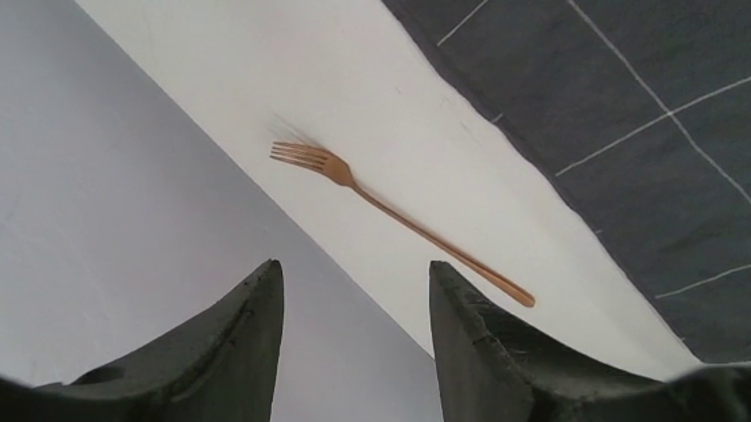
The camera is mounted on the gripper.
Prompt: Checking alignment with the gold fork: does the arm go left or right? Format: JSON
Response: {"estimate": "left"}

Prompt: Along the line the hand is pointing, how far ahead of the fingertips does the gold fork lie (cm)? Format: JSON
Response: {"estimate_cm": 19}

